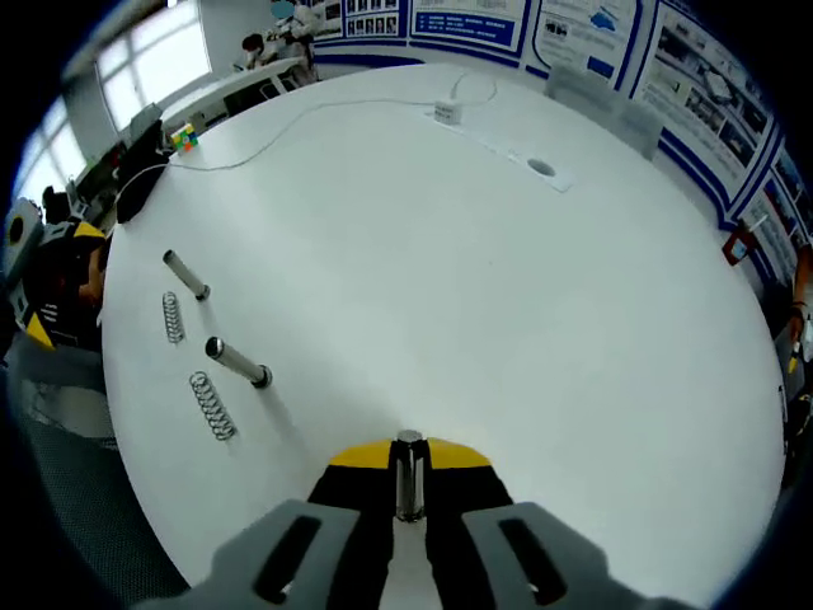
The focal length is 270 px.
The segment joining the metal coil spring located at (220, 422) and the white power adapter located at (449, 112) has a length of 45.7 cm.
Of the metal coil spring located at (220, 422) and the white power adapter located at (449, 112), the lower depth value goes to the metal coil spring.
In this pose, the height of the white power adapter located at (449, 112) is 3.9 cm.
